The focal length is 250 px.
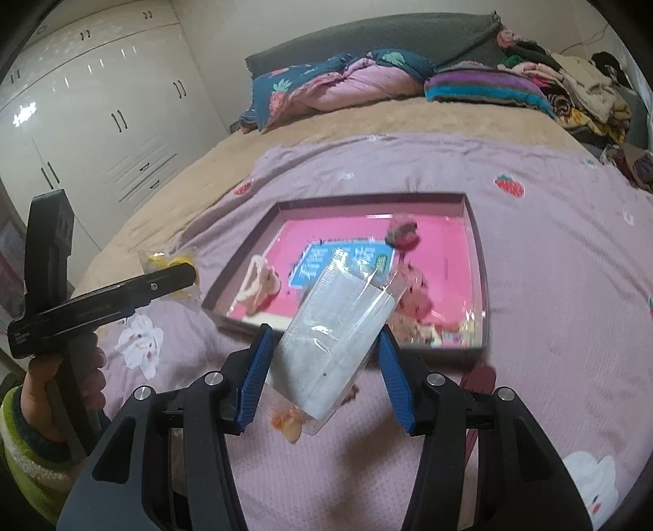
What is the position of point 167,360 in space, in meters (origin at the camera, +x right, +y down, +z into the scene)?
(-0.218, 0.128, 0.284)

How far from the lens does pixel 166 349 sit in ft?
0.98

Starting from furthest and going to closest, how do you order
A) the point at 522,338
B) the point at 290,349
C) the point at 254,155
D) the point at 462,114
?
1. the point at 254,155
2. the point at 462,114
3. the point at 522,338
4. the point at 290,349

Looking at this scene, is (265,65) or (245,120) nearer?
(245,120)

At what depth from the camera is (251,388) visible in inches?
2.99

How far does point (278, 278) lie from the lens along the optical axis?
0.32 m

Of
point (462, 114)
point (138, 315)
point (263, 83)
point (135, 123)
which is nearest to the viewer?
point (138, 315)

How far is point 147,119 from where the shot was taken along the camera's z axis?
5.214 ft

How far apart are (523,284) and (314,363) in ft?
0.80

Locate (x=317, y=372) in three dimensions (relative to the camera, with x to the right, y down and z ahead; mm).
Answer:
(-3, 48, 110)

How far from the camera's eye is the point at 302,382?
10.9cm

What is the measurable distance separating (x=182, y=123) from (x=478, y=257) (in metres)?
2.79

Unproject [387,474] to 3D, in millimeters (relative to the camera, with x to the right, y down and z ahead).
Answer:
(48, 158, 139)

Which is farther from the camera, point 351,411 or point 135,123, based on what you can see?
point 135,123

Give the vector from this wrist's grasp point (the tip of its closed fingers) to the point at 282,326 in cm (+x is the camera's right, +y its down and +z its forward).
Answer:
(-4.8, 2.8, 14.2)

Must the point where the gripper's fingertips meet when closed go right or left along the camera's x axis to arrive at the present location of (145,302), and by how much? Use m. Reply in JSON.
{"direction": "left", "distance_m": 0.124}

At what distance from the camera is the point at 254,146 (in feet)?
3.32

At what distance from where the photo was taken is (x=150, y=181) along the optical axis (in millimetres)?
1802

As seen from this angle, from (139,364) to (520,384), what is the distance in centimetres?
48.4

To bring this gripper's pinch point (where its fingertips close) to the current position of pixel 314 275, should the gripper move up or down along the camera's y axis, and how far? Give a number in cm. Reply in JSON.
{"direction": "up", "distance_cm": 2.8}

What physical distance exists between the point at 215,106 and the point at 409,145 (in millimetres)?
2764

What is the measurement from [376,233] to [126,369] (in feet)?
1.47

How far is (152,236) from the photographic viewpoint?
0.65 meters

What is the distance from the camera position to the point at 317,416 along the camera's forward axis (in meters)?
0.10

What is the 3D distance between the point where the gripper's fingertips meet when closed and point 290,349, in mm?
22

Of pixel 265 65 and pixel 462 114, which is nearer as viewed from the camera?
pixel 462 114

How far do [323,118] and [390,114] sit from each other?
369 mm
